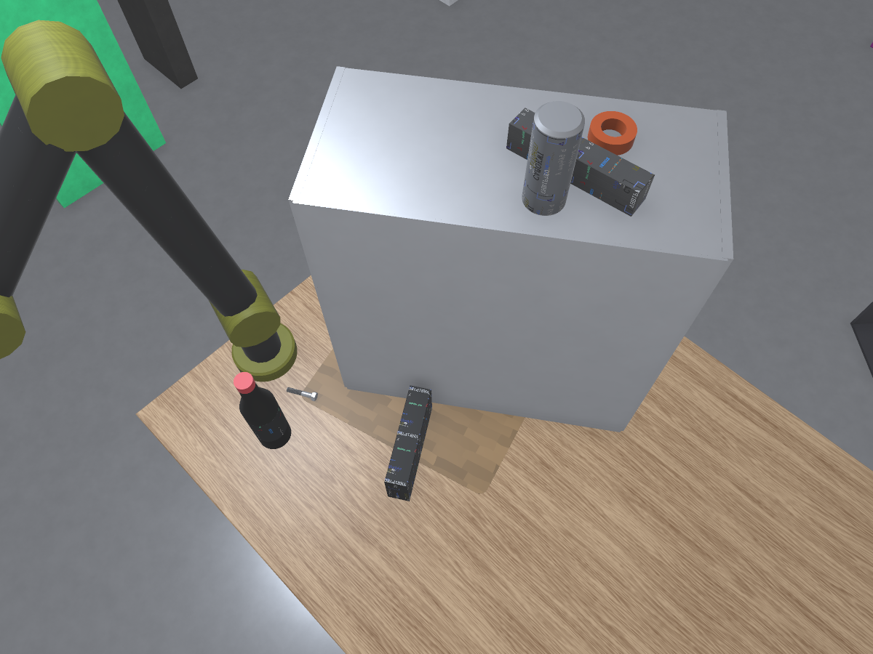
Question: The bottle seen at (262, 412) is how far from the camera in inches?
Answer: 43.9 in

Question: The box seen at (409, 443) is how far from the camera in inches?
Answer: 45.4 in

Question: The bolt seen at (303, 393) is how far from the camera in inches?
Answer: 50.5 in

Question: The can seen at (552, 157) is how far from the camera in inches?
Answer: 28.5 in

